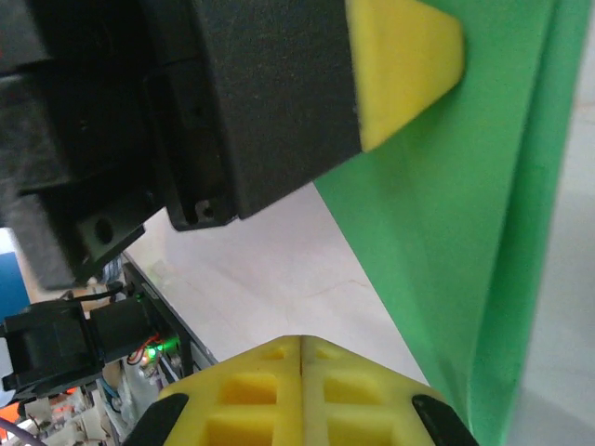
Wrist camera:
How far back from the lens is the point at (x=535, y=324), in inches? ~3.9 inches.
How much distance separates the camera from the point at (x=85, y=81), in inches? ~2.8 inches.
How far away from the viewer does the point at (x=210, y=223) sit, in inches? ~3.9 inches.
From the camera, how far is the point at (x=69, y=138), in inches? ~2.6 inches.
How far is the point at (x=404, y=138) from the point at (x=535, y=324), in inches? ~2.6 inches.
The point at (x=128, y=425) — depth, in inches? ~29.8 inches.
